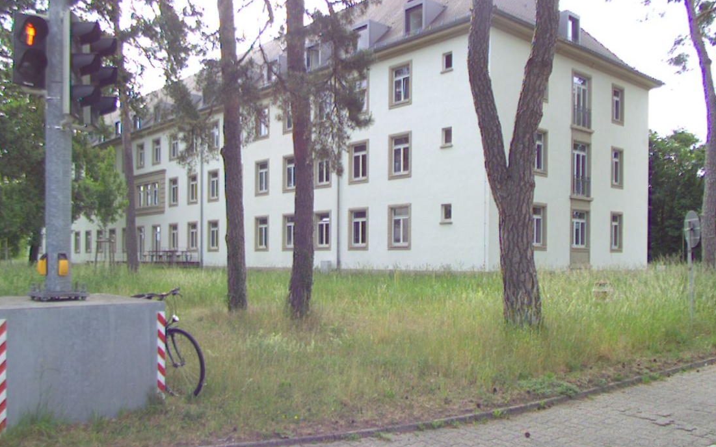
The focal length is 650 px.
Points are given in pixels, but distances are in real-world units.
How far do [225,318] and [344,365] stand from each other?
5.38 meters

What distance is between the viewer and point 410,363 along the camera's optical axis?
7692mm

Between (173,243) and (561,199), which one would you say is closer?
(561,199)

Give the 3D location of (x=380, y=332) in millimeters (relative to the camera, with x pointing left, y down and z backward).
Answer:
(-312, 1546, -9535)

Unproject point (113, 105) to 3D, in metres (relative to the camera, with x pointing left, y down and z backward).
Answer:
(2.30, -1.07, -5.93)

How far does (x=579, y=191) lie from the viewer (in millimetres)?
35299

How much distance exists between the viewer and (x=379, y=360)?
310 inches

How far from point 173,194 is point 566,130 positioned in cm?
2967

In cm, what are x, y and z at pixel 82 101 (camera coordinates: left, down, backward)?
(236, -101, -541)

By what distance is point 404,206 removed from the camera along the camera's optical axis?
35295 mm

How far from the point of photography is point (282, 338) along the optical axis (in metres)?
9.25

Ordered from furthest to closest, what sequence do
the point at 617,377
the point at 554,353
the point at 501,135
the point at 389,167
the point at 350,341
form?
the point at 389,167 > the point at 501,135 > the point at 350,341 > the point at 554,353 > the point at 617,377

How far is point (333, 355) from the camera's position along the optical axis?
786 cm

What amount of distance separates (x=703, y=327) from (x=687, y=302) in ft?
1.65

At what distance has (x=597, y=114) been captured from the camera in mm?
36506

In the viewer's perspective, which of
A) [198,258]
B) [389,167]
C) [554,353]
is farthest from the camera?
[198,258]

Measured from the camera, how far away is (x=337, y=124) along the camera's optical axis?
27.8 ft

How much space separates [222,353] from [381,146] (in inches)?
1098

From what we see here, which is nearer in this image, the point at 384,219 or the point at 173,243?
the point at 384,219

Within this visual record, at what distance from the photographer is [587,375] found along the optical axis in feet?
24.9

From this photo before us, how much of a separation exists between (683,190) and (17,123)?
79504mm

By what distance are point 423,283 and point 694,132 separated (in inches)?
2899

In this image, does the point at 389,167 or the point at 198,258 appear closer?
the point at 389,167
